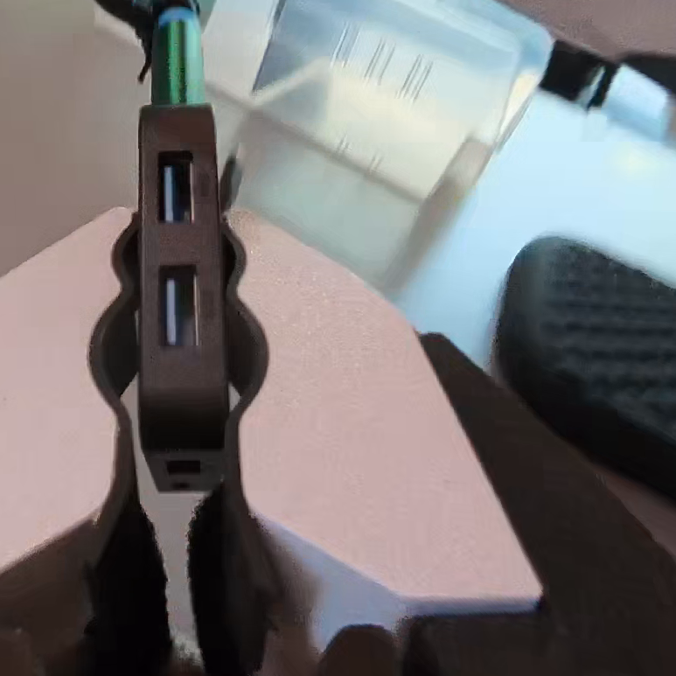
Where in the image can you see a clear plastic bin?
[372,85]

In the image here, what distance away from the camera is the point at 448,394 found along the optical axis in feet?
0.298

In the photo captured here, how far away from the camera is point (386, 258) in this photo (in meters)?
0.378

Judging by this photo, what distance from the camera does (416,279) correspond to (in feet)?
1.228

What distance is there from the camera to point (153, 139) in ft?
0.343

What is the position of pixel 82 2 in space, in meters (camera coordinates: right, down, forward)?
(-0.197, -0.259, 0.488)

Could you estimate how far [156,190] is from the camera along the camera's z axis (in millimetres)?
104

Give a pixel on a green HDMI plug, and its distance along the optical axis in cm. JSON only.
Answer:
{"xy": [174, 58], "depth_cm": 11.6}

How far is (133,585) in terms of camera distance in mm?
185

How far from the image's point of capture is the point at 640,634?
7.0 centimetres

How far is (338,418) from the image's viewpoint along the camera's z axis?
0.278ft

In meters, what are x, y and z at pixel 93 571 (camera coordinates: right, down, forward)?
(-0.025, 0.023, 0.069)

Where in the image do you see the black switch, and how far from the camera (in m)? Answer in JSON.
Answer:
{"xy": [181, 376], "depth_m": 0.098}
